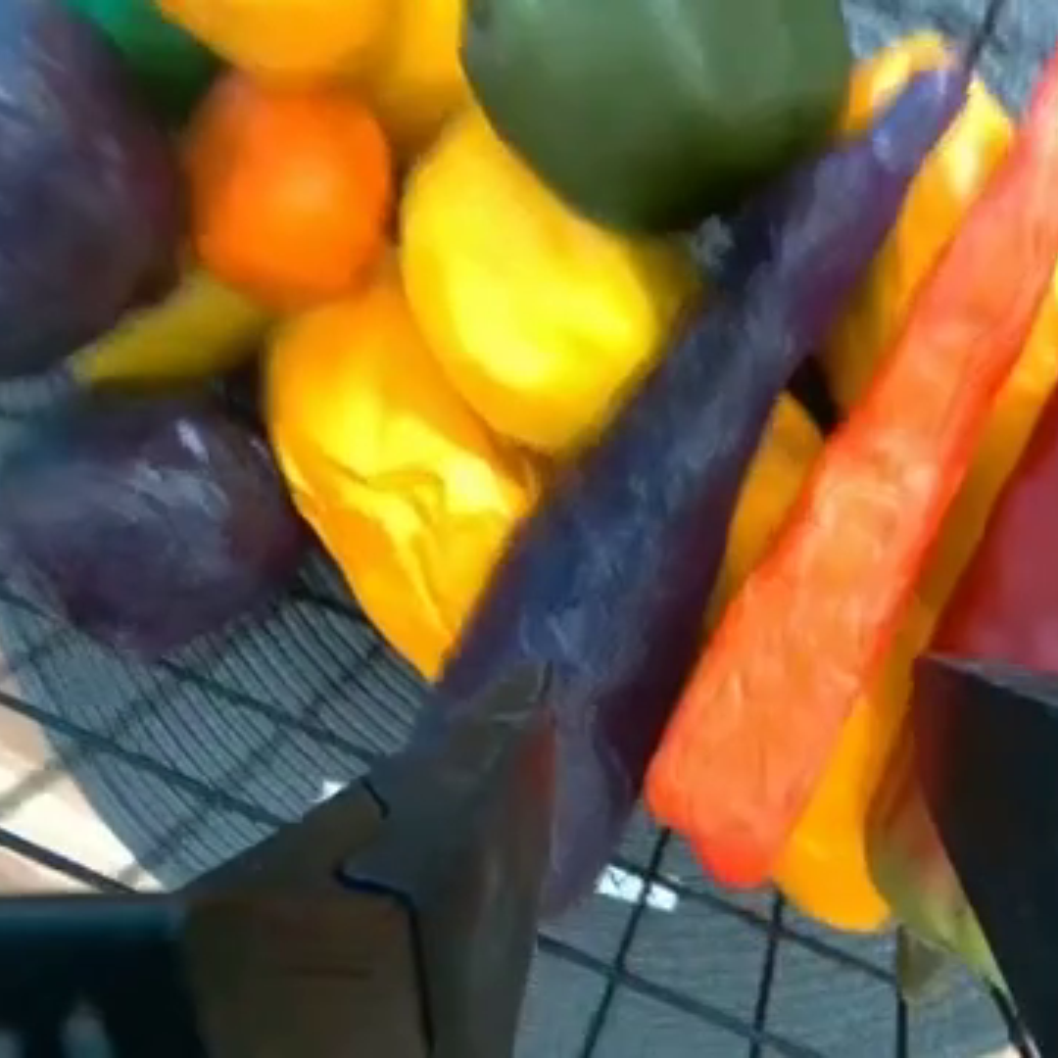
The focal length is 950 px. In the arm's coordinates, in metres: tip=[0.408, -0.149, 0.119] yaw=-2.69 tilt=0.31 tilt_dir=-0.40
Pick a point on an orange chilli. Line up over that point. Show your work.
Orange chilli: pixel (871, 559)
Where the gripper would land: (771, 616)
Gap right in the image ≈ 0.016 m
Gap up in the image ≈ 0.009 m
Image right, in the arm's axes = (cos(yaw), sin(yaw)) = (cos(-2.69), sin(-2.69)) = (-0.900, -0.436)
Image up, in the arm's axes = (-sin(yaw), cos(yaw)) = (0.436, -0.900)
Move = gap right × image right + gap up × image up = 0.016 × (-0.900, -0.436) + 0.009 × (0.436, -0.900) = (-0.010, -0.015) m
Goal = tip + move = (0.408, -0.149) + (-0.010, -0.015) = (0.398, -0.164) m
Length of the move = √((-0.010)² + (-0.015)²) = 0.018 m
Lined up before the move (within 0.02 m)? 0.018 < 0.02, so yes
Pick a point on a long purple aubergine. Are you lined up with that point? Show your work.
Long purple aubergine: pixel (677, 442)
Where the gripper would land: (771, 616)
Gap right in the image ≈ -0.015 m
Gap up in the image ≈ 0.027 m
Image right, in the arm's axes = (cos(yaw), sin(yaw)) = (cos(-2.69), sin(-2.69)) = (-0.900, -0.436)
Image up, in the arm's axes = (-sin(yaw), cos(yaw)) = (0.436, -0.900)
Move = gap right × image right + gap up × image up = -0.015 × (-0.900, -0.436) + 0.027 × (0.436, -0.900) = (0.025, -0.018) m
Goal = tip + move = (0.408, -0.149) + (0.025, -0.018) = (0.433, -0.167) m
Length of the move = √(0.025² + (-0.018)²) = 0.031 m
Lined up (within 0.02 m)? 0.031 ≥ 0.02, so no
